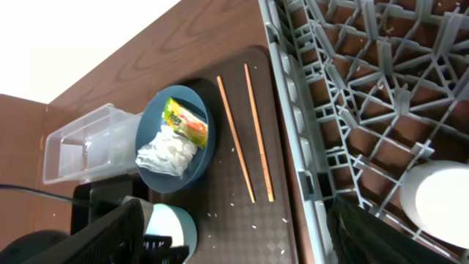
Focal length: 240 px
hand move to the bowl seen at column 172, row 227 - 11cm left, 26cm down, 24cm forward
